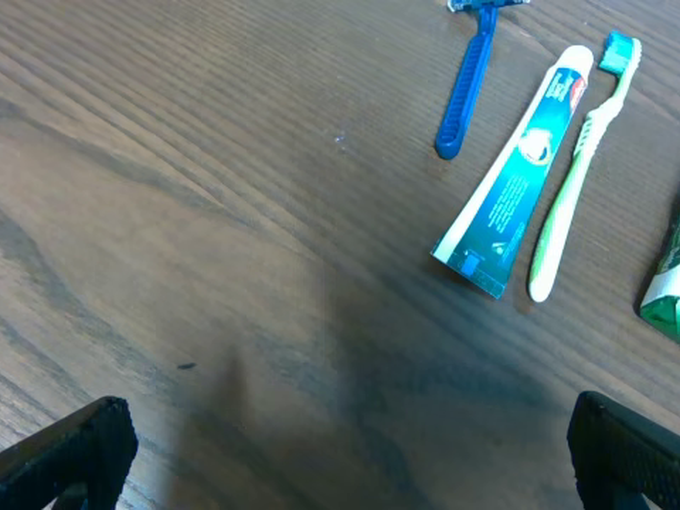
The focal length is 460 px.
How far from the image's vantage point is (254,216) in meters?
0.19

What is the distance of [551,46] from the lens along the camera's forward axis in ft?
0.86

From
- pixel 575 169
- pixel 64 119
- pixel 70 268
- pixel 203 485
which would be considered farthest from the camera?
pixel 575 169

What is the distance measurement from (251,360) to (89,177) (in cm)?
10.2

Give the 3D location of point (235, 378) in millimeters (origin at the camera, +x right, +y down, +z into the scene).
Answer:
(-37, 44, 164)

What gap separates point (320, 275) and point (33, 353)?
10.6 cm

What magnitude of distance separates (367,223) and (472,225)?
0.04m

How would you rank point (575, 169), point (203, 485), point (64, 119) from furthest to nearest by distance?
point (575, 169), point (64, 119), point (203, 485)

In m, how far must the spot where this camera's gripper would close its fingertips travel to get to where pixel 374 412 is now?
0.07

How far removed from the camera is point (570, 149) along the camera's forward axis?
23.0 cm

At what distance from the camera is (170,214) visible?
18.7cm

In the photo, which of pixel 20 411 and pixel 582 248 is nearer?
pixel 20 411

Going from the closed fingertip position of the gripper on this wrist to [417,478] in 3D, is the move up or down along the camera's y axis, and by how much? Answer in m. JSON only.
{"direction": "down", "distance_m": 0.043}

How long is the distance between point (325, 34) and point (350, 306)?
14.9 centimetres

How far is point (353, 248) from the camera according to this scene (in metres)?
0.19

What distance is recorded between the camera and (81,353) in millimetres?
161

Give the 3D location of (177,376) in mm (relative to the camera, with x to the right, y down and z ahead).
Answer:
(-57, 43, 162)

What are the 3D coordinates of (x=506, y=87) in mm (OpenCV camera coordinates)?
(88, -89, 243)

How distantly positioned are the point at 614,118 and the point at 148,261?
243 mm

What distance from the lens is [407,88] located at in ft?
0.76

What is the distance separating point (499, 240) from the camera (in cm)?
18.9

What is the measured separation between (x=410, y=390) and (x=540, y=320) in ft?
0.21

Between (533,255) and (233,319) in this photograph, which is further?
(533,255)

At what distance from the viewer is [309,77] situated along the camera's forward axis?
0.746ft

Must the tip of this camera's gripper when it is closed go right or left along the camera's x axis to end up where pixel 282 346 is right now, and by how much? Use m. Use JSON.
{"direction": "left", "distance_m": 0.021}

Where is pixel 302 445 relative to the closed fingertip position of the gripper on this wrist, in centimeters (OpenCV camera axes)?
(-1.2, 3.2, 6.3)
